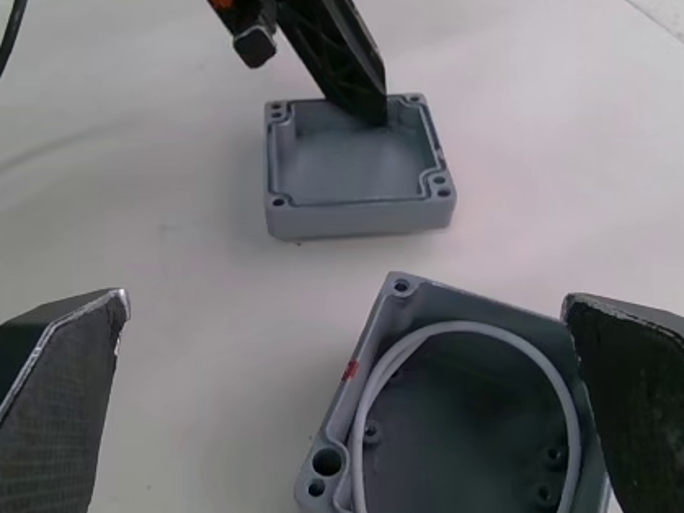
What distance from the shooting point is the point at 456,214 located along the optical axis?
26.5 cm

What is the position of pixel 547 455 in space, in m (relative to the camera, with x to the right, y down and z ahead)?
(0.056, 0.055, 0.177)

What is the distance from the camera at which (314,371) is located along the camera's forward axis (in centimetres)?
21.8

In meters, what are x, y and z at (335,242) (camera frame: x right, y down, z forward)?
(-0.003, -0.005, 0.257)

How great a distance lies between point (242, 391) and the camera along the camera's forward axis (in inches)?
8.34

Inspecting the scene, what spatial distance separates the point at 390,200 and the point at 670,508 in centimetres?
18.0

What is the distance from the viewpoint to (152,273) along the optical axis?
0.810 ft

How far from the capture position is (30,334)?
73 mm

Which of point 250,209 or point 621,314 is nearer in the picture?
point 621,314

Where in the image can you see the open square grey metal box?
(457, 453)

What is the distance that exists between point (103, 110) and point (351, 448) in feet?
0.744

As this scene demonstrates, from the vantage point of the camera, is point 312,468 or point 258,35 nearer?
point 312,468

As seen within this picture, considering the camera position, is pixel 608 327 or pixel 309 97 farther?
pixel 309 97

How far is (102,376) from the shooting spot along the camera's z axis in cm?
9.0

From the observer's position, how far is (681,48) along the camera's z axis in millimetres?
342

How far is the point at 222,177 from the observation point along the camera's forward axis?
282mm

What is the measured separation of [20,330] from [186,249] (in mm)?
183

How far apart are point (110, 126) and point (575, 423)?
24.4cm
